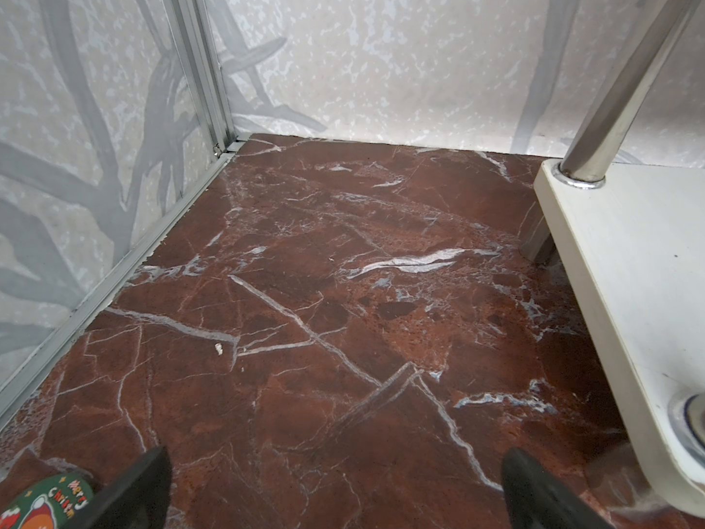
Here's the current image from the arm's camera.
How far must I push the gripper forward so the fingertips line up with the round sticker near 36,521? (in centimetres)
~2.7 cm

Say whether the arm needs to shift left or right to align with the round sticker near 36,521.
left

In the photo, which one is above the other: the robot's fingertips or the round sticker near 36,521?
the robot's fingertips

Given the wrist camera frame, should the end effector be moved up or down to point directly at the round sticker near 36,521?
down

